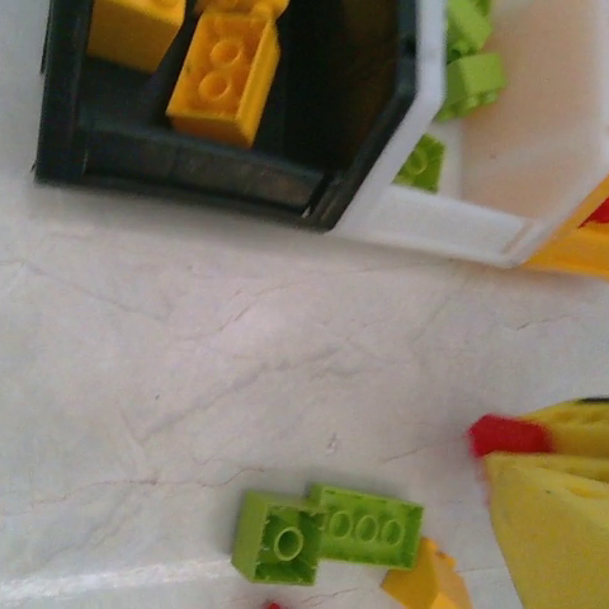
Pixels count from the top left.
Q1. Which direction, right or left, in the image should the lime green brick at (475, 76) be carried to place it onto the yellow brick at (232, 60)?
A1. left

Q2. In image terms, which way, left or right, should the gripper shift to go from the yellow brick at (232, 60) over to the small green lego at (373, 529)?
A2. right

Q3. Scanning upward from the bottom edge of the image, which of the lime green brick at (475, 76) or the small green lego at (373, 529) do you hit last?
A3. the lime green brick

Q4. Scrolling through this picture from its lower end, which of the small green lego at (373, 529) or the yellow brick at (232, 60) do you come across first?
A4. the small green lego

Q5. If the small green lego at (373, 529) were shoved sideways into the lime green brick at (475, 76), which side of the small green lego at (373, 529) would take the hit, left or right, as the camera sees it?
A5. right

